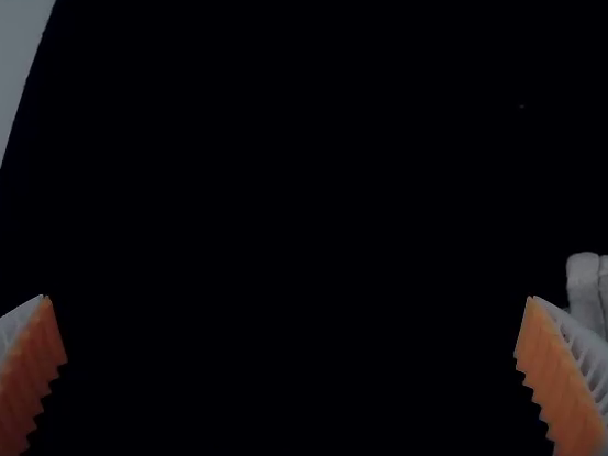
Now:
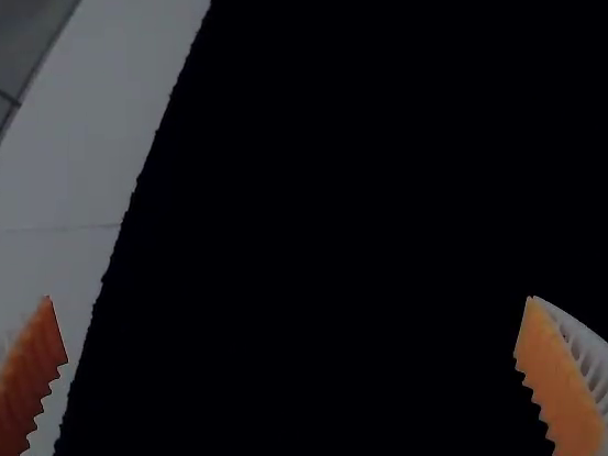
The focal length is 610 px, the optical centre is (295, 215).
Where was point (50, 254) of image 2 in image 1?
out of view
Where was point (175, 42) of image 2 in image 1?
[31, 34]
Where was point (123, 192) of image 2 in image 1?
out of view
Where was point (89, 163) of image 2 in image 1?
out of view
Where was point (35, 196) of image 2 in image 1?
out of view
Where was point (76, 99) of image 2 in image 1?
out of view
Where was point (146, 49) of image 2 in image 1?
[7, 46]
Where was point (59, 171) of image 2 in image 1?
out of view
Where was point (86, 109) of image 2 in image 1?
out of view
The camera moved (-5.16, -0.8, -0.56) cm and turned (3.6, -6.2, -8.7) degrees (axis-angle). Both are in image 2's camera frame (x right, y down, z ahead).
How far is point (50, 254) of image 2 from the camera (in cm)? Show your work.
In image 1: out of view, so can't triangulate
Estimated depth ≈ 40.4 cm
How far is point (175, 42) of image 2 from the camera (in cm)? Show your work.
In image 1: (31, 34)
Lens distortion: too large to triangulate
Estimated depth ≈ 50.0 cm
